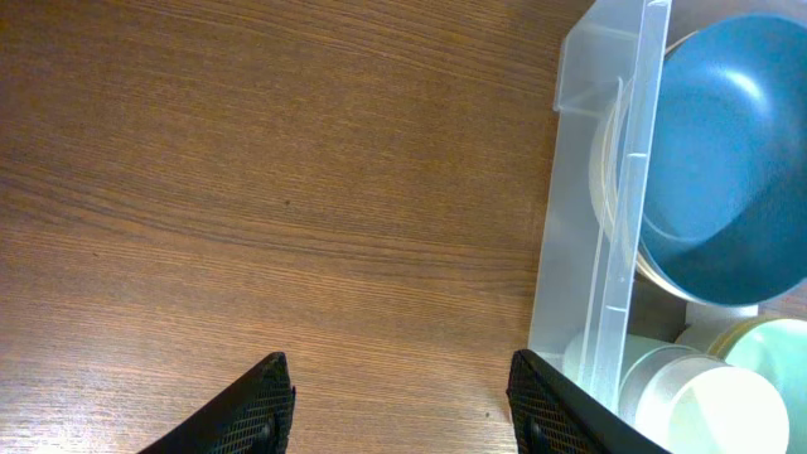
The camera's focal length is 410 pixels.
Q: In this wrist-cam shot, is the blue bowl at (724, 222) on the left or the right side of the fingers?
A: right
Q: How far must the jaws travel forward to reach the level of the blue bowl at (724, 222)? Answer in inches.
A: 9.5
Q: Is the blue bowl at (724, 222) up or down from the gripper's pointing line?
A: down
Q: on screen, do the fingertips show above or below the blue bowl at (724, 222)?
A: below
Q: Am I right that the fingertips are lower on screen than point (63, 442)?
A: no
